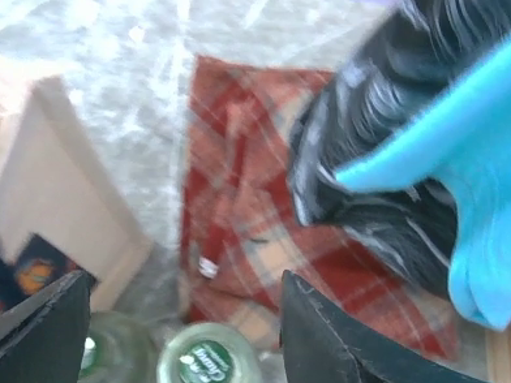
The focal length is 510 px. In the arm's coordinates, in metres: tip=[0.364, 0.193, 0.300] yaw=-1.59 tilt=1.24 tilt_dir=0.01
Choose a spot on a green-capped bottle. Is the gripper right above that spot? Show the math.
Green-capped bottle: pixel (209, 374)
Going straight down, the gripper lands at: (208, 341)
Error right in the picture ≈ 0.000 m
Error up in the picture ≈ -0.017 m
Picture right, in the arm's axes = (cos(yaw), sin(yaw)) = (cos(-1.59), sin(-1.59)) = (-0.019, -1.000)
Picture up, in the arm's axes = (-sin(yaw), cos(yaw)) = (1.000, -0.019)
Move = error right · picture right + error up · picture up = 0.000 · (-0.019, -1.000) + (-0.017) · (1.000, -0.019) = (-0.017, 0.000) m
Target = tip + move = (0.364, 0.193) + (-0.017, 0.000) = (0.347, 0.193) m
Length of the move = √((-0.017)² + 0.000²) = 0.017 m
Lined up (within 0.02 m)? 0.017 < 0.02, so yes
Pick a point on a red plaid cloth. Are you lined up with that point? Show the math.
Red plaid cloth: pixel (244, 236)
Going straight down, the gripper lands at: (208, 341)
Error right in the picture ≈ 0.019 m
Error up in the picture ≈ 0.099 m
Picture right, in the arm's axes = (cos(yaw), sin(yaw)) = (cos(-1.59), sin(-1.59)) = (-0.019, -1.000)
Picture up, in the arm's axes = (-sin(yaw), cos(yaw)) = (1.000, -0.019)
Move = error right · picture right + error up · picture up = 0.019 · (-0.019, -1.000) + 0.099 · (1.000, -0.019) = (0.099, -0.021) m
Target = tip + move = (0.364, 0.193) + (0.099, -0.021) = (0.463, 0.172) m
Length of the move = √(0.099² + (-0.021)²) = 0.101 m
Lined up (within 0.02 m)? 0.101 ≥ 0.02, so no
